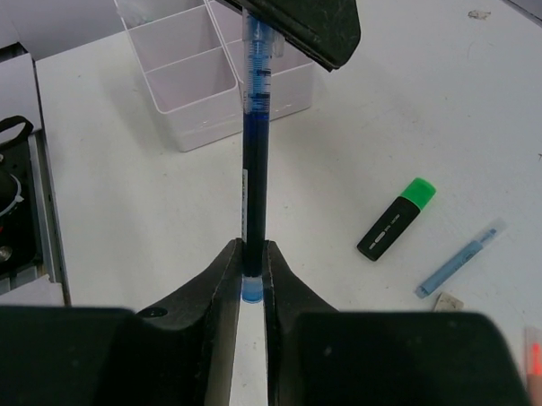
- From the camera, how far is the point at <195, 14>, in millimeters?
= 407
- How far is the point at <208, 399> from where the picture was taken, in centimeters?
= 7.0
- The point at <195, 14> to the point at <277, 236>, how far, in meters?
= 0.273
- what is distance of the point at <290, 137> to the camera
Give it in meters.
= 0.442
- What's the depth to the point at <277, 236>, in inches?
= 14.7
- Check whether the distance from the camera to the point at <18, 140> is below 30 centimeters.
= no
